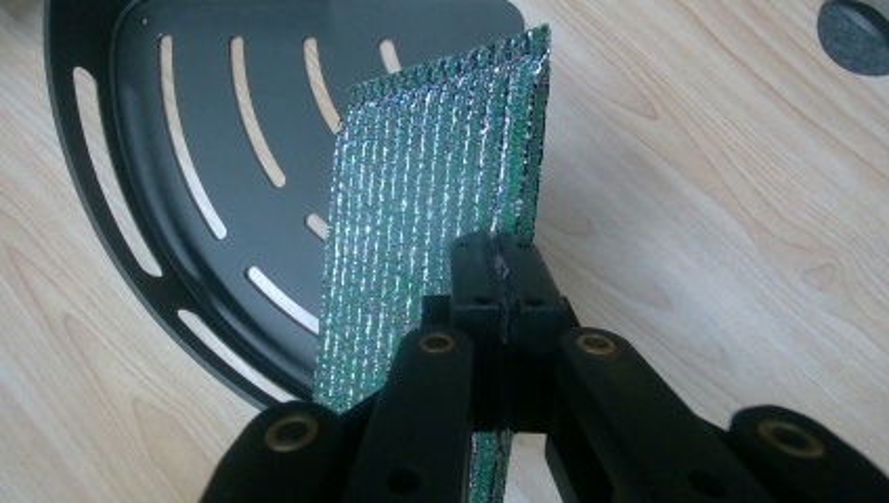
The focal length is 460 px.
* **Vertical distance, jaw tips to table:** 11.0 cm
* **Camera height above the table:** 22.3 cm
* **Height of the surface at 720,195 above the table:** 0.0 cm
